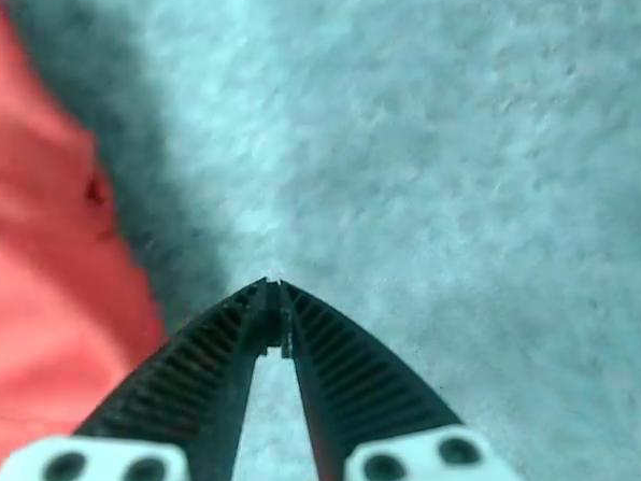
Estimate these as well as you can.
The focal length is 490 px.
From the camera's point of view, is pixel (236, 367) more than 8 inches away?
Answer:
nope
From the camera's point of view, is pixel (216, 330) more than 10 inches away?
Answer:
nope
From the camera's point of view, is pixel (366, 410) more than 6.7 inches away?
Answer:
nope
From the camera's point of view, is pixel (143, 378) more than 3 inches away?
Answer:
yep
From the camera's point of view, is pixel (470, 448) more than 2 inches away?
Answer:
yep
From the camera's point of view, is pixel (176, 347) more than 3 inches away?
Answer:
yep
